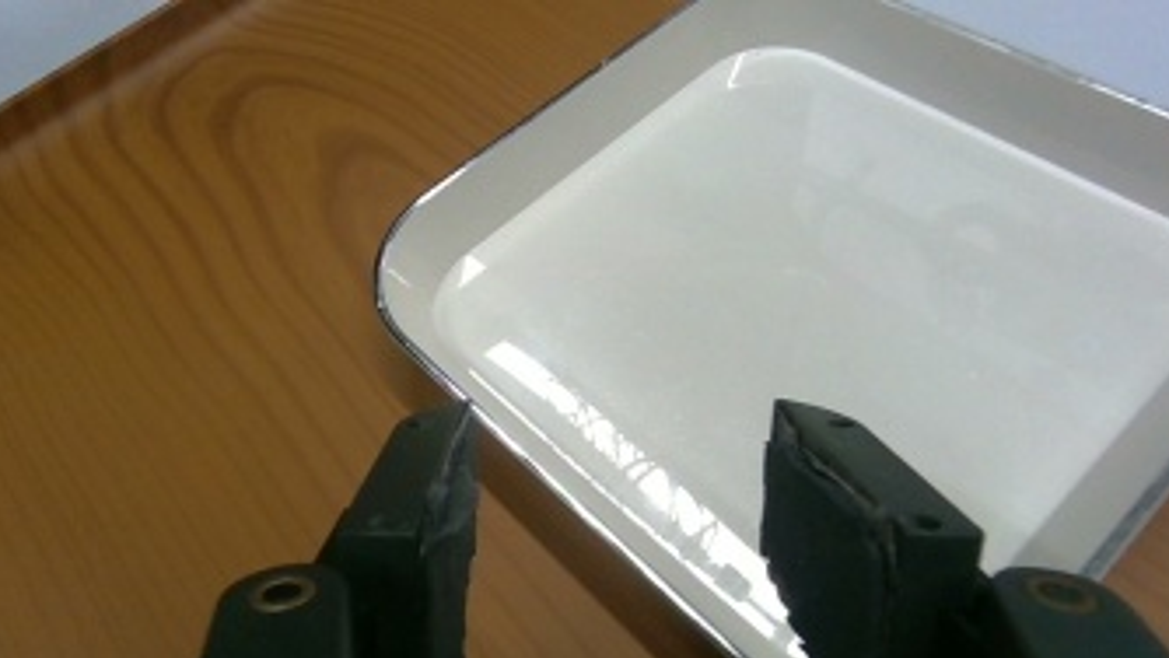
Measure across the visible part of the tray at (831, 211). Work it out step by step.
Real size ≈ 15.5 cm
Edge pixels: (626, 52), (1137, 531)
Size in the image = sqrt((1137 - 626)^2 + (531 - 52)^2) = 700 px
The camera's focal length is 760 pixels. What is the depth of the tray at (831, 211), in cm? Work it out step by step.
Distance = focal length * real size / size in the image = 760 * 15.5 / 700 = 16.8 cm
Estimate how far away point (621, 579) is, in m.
0.15
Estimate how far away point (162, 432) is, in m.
0.18
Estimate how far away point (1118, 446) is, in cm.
14.5
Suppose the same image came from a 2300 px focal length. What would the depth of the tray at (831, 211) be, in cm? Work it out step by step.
Distance = focal length * real size / size in the image = 2300 * 15.5 / 700 = 50.9 cm
